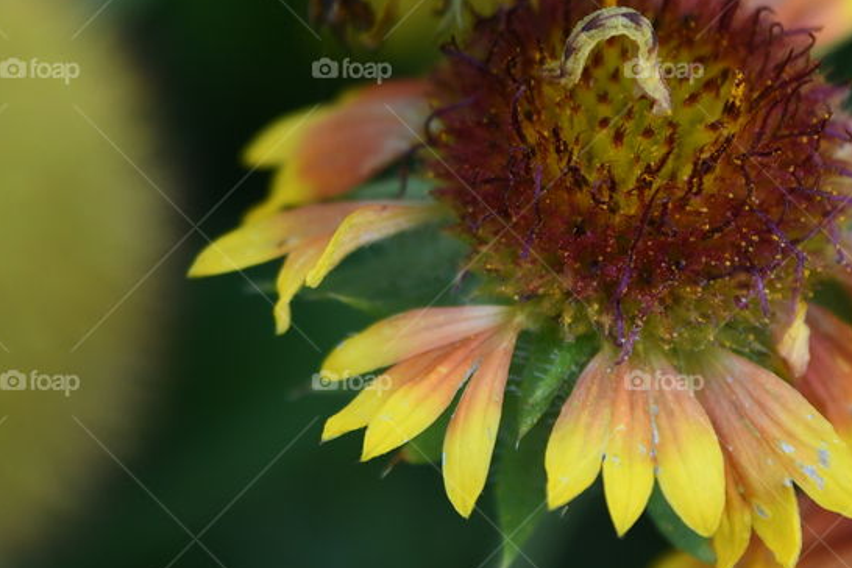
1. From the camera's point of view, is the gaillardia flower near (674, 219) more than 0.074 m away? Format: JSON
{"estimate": true}
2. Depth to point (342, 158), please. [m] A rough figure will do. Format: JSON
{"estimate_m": 0.20}
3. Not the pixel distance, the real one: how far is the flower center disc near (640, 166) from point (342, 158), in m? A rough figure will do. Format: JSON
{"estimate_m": 0.03}
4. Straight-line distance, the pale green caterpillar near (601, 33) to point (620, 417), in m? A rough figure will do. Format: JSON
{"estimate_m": 0.03}
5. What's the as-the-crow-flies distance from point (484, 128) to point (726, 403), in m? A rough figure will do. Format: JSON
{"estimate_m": 0.03}
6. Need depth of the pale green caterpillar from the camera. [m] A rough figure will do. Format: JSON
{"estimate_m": 0.17}
